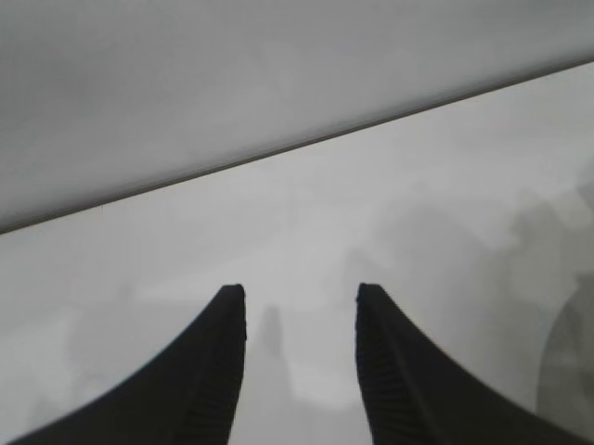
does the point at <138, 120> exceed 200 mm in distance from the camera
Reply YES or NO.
YES
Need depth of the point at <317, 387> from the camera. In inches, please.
10.2 in
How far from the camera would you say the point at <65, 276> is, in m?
0.263 m
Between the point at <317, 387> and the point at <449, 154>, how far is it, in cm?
17.5 cm
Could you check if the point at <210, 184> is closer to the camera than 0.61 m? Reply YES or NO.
YES
